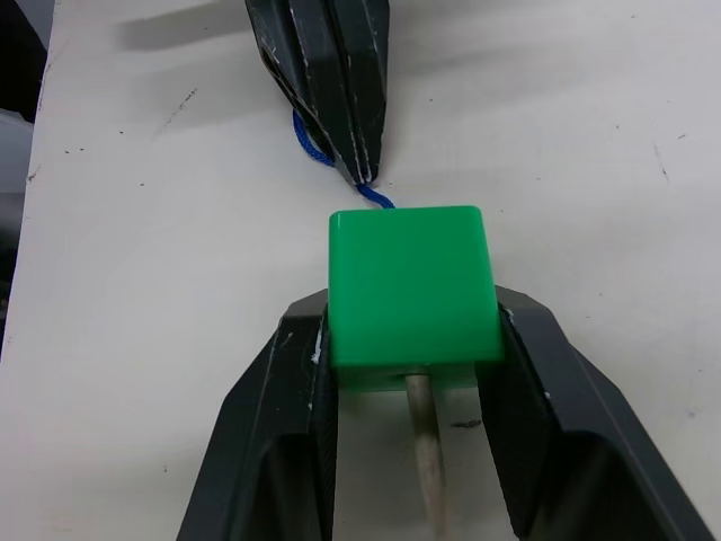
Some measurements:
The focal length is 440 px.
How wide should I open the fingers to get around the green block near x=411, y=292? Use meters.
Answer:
About 0.028 meters, judging by the image.
